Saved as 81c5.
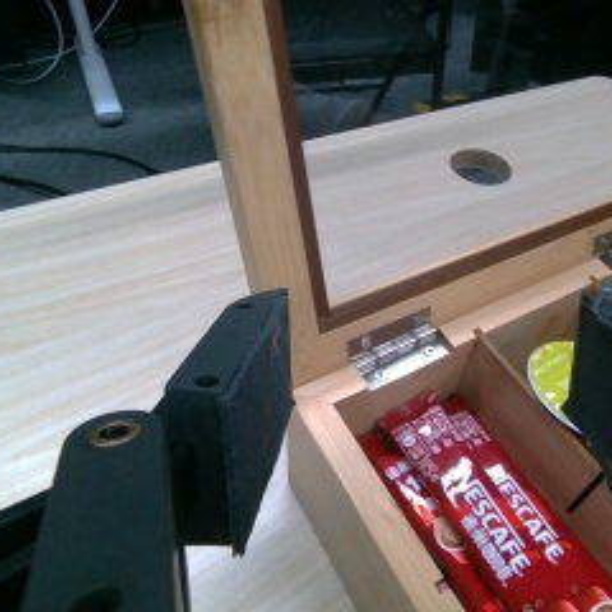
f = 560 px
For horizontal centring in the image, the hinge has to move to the left.
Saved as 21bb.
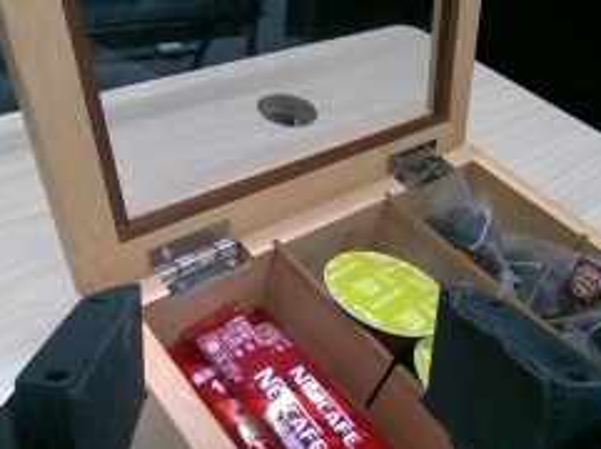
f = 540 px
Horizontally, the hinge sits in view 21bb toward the left.
